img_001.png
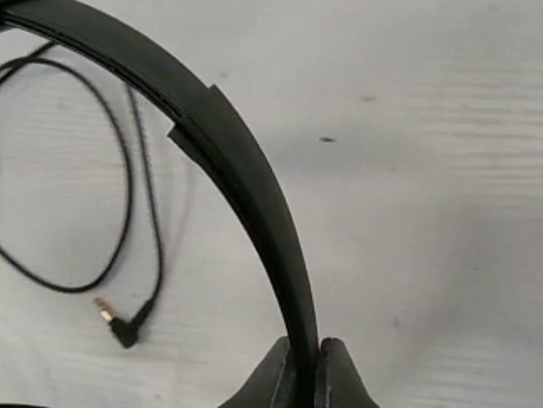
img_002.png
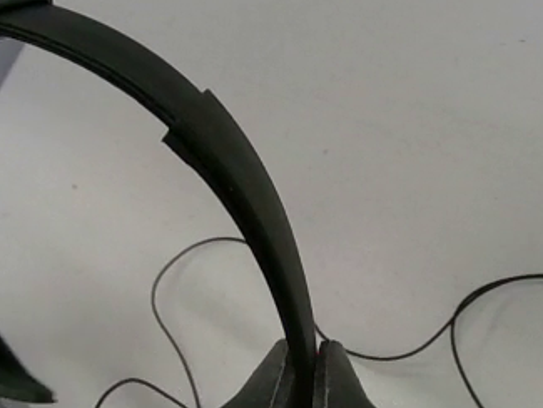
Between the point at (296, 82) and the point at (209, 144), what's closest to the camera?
point at (209, 144)
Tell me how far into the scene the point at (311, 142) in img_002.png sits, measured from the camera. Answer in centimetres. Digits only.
57
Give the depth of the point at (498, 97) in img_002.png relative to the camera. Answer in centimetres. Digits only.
48
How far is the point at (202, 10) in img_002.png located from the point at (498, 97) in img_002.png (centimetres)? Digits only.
36
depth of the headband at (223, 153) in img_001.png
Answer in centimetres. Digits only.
11
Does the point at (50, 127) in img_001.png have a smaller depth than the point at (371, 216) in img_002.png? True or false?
True
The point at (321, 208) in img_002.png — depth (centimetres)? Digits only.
54
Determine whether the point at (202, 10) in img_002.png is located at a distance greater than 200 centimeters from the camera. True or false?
False
